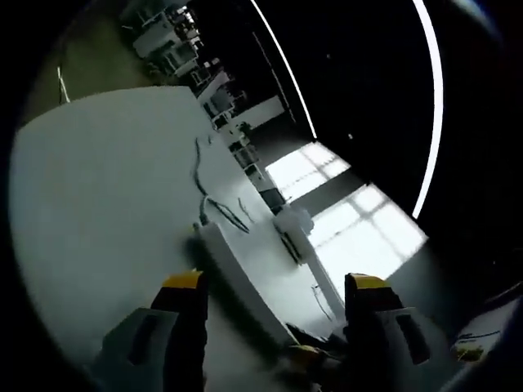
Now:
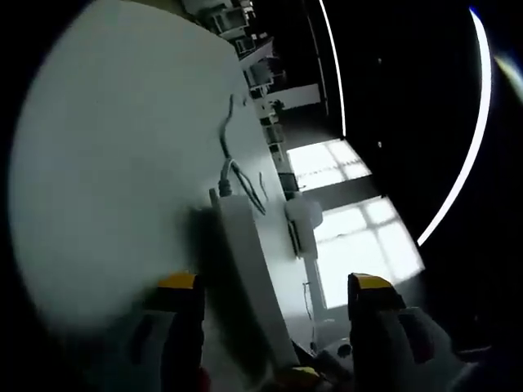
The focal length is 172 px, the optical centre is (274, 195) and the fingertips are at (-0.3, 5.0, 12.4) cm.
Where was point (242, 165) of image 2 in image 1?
[218, 197]
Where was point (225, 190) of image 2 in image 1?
[206, 222]
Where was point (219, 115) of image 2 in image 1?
[189, 159]
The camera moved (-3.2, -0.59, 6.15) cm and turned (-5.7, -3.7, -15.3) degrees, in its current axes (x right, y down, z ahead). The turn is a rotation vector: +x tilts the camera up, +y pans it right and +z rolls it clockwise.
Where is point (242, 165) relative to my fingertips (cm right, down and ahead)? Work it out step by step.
In image 1: (218, 197)
Lens distortion: small
Corrected for the turn = (218, 197) rotated by (5.7, 3.7, 15.3) degrees = (233, 167)
Disparity in x = 233 - 242 = -9 px, too small to triangulate
Depth: about 34.2 cm
Right of the camera: about -6.5 cm
Down from the camera: about -6.1 cm
From the fingertips = (right, down, depth) - fingertips = (-6.5, -6.1, 34.2) - (-0.3, 5.0, 12.4) = (-6.2, -11.1, 21.8) cm
If I closed now, would that point be between the fingertips? no
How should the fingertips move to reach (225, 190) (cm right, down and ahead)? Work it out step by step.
In image 1: (206, 222)
Lens distortion: small
Corrected for the turn = (206, 222) rotated by (5.7, 3.7, 15.3) degrees = (216, 188)
Disparity in x = 216 - 225 = -9 px, too small to triangulate
Depth: about 14.7 cm
Right of the camera = (x - centre x) * depth / focal length = (225 - 274) * 14.7 / 172 = -4.2 cm
Down from the camera = (y - centre y) * depth / focal length = (190 - 195) * 14.7 / 172 = -0.4 cm
From the fingertips = (right, down, depth) - fingertips = (-4.2, -0.4, 14.7) - (-0.3, 5.0, 12.4) = (-3.9, -5.4, 2.3) cm
If I closed now, would that point be between the fingertips? no
